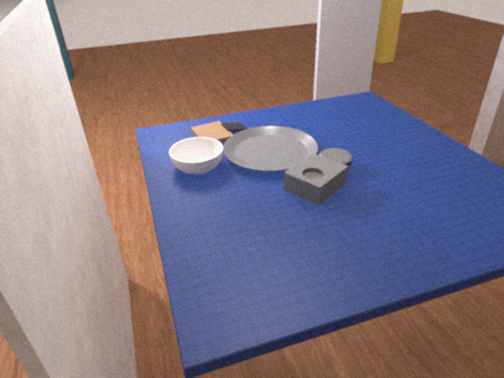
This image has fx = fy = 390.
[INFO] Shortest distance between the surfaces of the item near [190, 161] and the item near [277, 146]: 0.3 inches
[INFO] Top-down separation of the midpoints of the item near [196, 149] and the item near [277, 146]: 8.2 inches
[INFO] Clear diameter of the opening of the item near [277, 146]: 10.2 inches
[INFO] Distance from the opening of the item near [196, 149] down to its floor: 1.7 inches
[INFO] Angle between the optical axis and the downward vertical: 56°
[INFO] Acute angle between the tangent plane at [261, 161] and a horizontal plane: 0°
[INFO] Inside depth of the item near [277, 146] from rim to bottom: 0.6 inches
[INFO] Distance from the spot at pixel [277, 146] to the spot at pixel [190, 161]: 10.0 inches
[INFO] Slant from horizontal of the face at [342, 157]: 1°
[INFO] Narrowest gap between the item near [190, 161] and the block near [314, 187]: 7.6 inches
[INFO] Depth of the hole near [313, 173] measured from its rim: 0.5 inches
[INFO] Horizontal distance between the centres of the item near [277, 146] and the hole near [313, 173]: 8.7 inches
